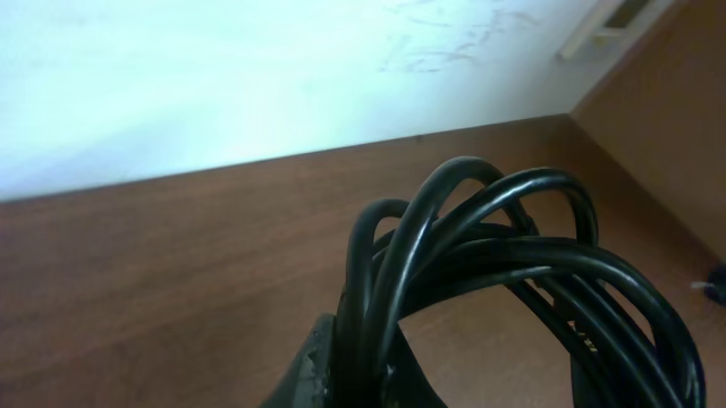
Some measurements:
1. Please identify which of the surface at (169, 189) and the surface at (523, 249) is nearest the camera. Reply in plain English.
Going with the surface at (523, 249).
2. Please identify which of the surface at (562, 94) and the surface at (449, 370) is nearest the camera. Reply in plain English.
Going with the surface at (449, 370).
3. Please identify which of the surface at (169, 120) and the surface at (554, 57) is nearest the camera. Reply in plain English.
Going with the surface at (169, 120).
